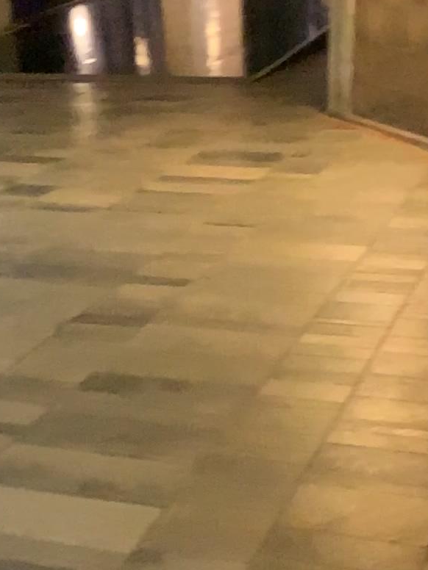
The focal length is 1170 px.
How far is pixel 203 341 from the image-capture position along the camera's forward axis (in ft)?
14.0

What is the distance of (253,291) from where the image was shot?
4.76 metres

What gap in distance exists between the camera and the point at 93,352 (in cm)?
419

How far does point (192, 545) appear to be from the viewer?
2.90 m

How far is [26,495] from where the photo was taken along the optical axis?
10.4 ft

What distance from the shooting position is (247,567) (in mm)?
2798

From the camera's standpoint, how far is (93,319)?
4.51 m
